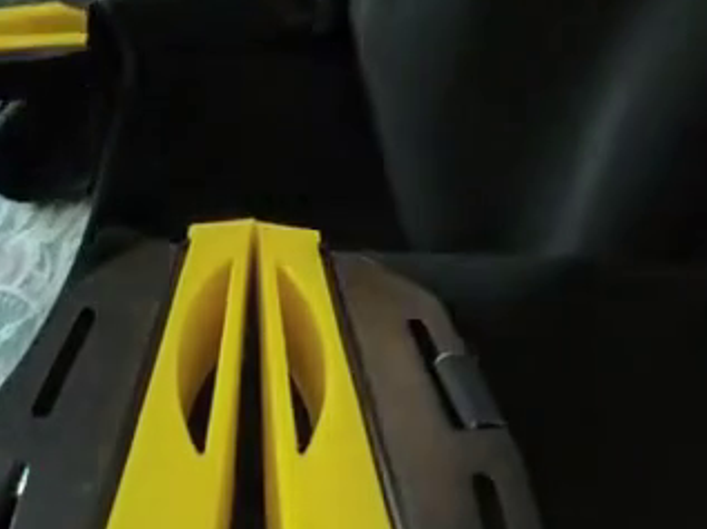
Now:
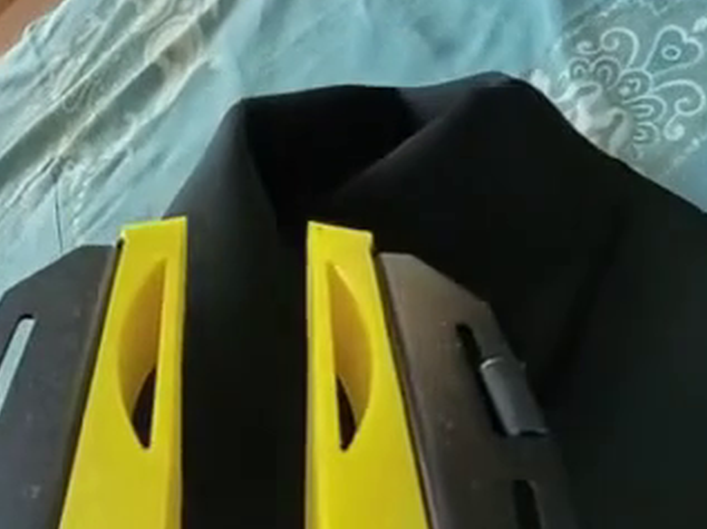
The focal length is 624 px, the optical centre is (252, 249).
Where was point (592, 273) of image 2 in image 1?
out of view
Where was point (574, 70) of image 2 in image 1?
out of view
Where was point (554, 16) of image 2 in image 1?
out of view
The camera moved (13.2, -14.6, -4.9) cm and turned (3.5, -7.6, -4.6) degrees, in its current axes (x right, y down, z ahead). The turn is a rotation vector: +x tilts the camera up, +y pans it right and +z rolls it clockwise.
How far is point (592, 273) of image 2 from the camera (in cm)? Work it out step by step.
Same point in image 1: out of view, so can't triangulate
Depth by eye ~ 23.1 cm
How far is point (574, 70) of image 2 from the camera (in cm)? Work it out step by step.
Same point in image 1: out of view, so can't triangulate
Depth by eye ~ 31.7 cm
